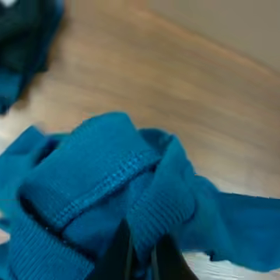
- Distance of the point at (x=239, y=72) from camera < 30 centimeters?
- no
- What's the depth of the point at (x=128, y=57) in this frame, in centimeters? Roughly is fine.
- approximately 55 centimeters
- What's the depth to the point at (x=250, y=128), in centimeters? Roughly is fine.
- approximately 61 centimeters
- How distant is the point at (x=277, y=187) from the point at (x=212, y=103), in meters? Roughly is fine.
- approximately 0.26 meters
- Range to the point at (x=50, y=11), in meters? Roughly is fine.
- approximately 0.47 meters
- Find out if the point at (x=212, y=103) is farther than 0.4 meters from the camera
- yes
